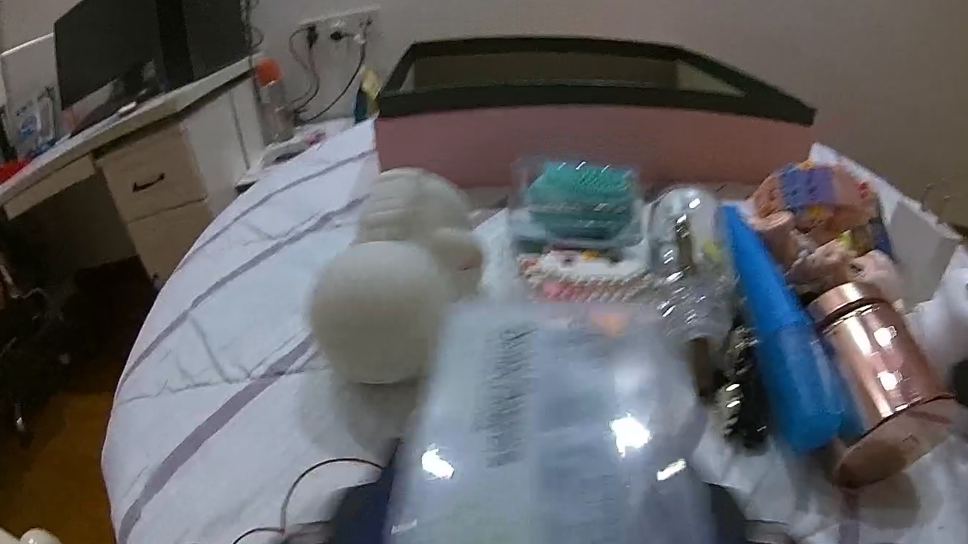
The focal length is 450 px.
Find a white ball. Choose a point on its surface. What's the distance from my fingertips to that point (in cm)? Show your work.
Where the fingertips would meet: at (532, 445), depth ≈ 13.1 cm
White ball: at (380, 304), depth ≈ 11.5 cm
Forward = object depth - fingertip depth = 11.5 - 13.1 = -1.6 cm
Right of the fingertips ≈ -4.0 cm
Down from the fingertips ≈ -4.1 cm
Distance = sqrt(forward^2 + right^2 + down^2) = sqrt((-1.6)^2 + (-4.0)^2 + (-4.1)^2) = 5.9 cm
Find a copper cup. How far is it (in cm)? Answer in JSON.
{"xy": [903, 406], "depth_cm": 8.7}
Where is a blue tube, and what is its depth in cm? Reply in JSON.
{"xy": [806, 393], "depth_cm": 9.9}
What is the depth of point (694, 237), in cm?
16.1
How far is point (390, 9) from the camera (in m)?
1.009
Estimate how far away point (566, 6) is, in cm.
108.2
